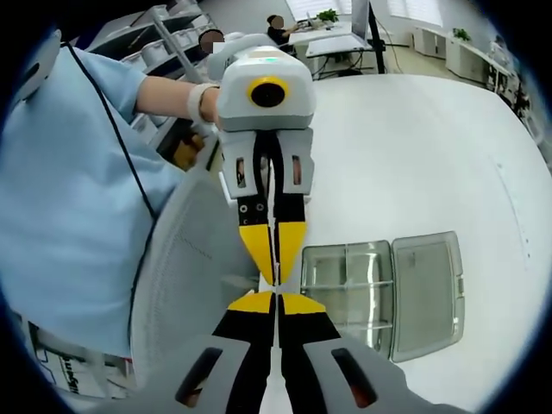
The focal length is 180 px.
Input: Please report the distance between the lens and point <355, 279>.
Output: ~22.5 centimeters
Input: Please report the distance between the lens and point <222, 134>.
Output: ~13.9 centimeters
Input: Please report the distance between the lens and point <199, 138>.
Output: ~178.1 centimeters
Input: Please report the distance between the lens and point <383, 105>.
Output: ~36.6 centimeters
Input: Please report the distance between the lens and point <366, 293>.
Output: ~21.0 centimeters
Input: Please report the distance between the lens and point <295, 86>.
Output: ~9.7 centimeters
